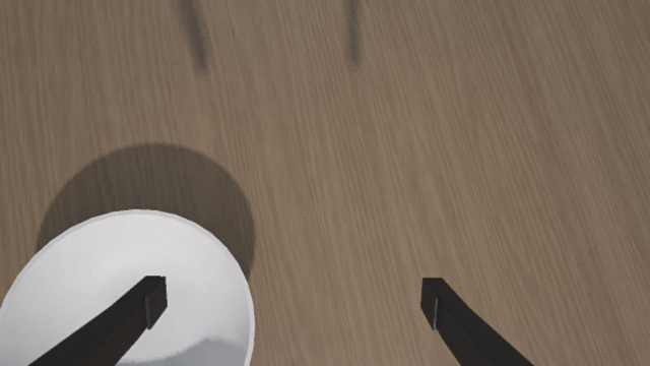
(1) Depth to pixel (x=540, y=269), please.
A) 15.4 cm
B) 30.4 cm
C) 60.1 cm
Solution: B) 30.4 cm
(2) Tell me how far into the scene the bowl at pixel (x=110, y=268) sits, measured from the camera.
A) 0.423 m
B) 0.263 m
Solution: B) 0.263 m
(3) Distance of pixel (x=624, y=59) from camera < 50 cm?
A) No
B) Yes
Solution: B) Yes
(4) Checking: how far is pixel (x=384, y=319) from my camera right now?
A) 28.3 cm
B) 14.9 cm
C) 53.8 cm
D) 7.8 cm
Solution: A) 28.3 cm
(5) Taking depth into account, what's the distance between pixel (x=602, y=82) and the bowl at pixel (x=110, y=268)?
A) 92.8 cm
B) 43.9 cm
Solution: B) 43.9 cm
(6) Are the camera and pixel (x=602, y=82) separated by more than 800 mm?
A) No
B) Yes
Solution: A) No
